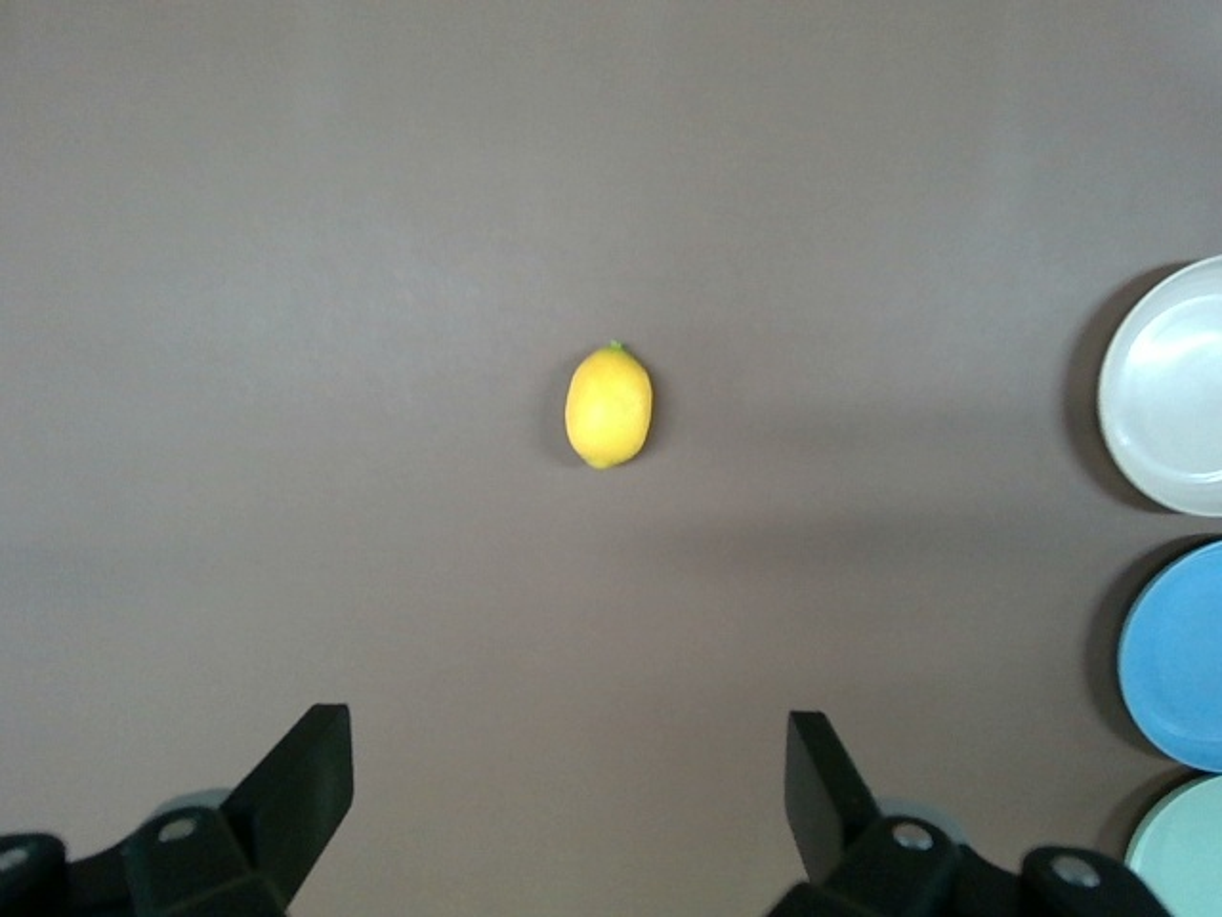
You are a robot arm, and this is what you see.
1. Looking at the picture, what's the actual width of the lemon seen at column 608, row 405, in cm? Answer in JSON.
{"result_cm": 6.2}
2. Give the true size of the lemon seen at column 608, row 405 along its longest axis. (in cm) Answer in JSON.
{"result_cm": 8.7}
